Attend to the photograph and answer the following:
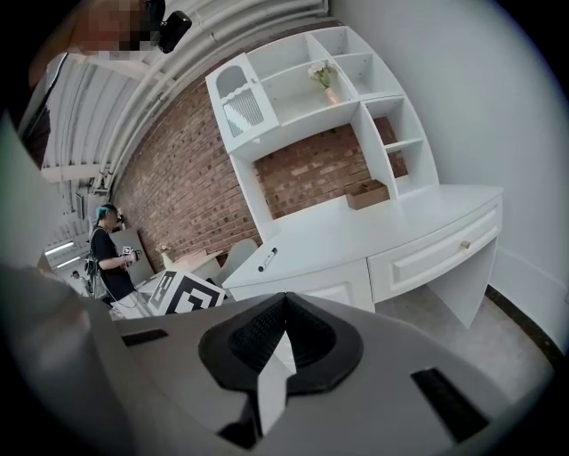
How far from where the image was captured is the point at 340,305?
7.8cm

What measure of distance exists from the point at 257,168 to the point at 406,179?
1033 mm

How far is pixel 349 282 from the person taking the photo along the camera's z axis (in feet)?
0.95

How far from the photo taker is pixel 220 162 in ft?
3.17

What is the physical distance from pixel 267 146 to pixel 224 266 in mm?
900

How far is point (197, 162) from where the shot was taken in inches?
39.54

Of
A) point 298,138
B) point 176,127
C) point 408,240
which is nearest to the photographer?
point 408,240

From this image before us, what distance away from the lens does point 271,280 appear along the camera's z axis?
325 millimetres

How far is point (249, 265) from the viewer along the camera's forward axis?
0.45 m

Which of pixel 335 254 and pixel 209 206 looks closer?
pixel 335 254

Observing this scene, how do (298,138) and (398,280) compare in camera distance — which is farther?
(298,138)

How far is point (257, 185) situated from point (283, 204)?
0.23 meters

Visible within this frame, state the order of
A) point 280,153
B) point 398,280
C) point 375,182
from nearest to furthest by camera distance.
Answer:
point 398,280
point 375,182
point 280,153

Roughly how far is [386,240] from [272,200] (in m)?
0.80

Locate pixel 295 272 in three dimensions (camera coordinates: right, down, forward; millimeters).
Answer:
(22, 110, 311)

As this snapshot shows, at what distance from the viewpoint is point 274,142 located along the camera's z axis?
69.8 centimetres

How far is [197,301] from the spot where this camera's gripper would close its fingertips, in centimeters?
10.3

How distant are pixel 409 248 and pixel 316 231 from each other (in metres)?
0.36

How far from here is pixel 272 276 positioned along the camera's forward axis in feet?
1.07

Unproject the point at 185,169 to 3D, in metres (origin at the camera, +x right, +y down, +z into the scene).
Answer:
(-0.957, -0.534, 1.044)

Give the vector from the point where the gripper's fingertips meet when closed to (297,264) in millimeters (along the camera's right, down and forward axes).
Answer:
(35, 47, 229)

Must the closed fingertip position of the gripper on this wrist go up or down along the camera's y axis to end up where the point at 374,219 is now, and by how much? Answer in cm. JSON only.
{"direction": "up", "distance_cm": 7.6}

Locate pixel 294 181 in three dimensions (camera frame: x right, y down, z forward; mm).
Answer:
(58, -309, 900)

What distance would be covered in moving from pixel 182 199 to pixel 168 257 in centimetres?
73.8

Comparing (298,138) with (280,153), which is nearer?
(298,138)

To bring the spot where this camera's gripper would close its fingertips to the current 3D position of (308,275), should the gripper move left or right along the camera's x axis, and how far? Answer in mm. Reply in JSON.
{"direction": "right", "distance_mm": 58}

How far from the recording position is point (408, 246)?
0.788 ft
